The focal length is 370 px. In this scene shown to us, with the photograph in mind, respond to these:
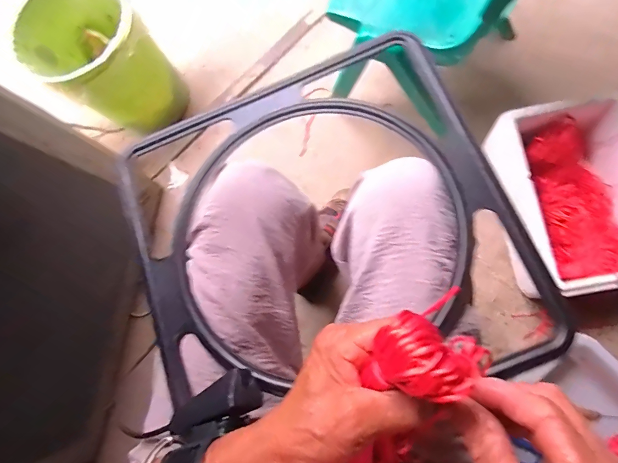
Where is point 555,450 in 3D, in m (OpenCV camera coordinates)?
(0.118, 0.105, 0.168)

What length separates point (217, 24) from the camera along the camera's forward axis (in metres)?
0.969

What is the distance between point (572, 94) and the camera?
2.435 feet

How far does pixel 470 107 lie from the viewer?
31.56 inches

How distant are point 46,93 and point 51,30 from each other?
0.125 metres

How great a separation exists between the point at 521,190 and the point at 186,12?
0.837 m

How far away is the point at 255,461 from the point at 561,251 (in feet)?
2.254

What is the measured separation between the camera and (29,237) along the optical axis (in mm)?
781

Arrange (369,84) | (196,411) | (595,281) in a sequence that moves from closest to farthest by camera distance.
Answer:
(196,411) < (595,281) < (369,84)

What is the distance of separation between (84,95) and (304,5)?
0.644 m

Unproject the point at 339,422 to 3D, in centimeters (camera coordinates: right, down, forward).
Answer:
(1.7, 10.2, 19.8)

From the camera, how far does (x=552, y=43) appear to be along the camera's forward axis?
0.801 m

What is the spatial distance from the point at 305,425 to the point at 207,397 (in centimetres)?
11.6

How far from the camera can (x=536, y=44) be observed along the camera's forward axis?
2.642 feet

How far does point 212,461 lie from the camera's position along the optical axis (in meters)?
0.235

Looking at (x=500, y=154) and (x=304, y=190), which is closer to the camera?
(x=500, y=154)

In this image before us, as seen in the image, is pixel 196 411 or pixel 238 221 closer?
pixel 196 411

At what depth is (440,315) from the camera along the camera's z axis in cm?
29.2

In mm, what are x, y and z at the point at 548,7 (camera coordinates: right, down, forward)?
(579, -540, 852)

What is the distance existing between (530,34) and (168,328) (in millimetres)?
964

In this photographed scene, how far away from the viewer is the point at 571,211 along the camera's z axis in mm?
669

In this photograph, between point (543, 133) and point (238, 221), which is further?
point (543, 133)

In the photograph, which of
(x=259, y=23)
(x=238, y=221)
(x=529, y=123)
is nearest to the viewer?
(x=238, y=221)
